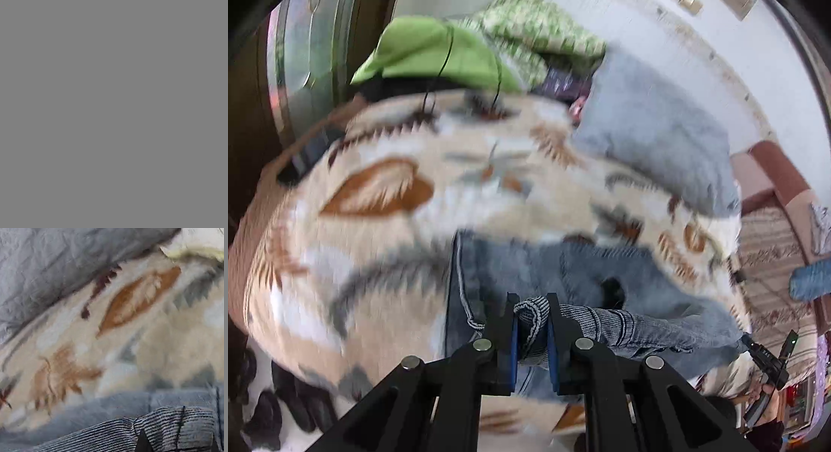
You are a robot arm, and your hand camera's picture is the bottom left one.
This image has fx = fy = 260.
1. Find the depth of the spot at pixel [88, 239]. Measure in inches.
Around 18.5 in
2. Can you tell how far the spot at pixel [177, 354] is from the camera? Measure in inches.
Around 10.5 in
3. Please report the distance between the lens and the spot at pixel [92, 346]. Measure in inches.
Around 14.7 in
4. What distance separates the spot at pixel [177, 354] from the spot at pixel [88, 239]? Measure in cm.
Around 31.6 cm
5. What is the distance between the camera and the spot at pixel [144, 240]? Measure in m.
Around 0.469 m
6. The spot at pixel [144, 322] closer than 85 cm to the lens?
Yes
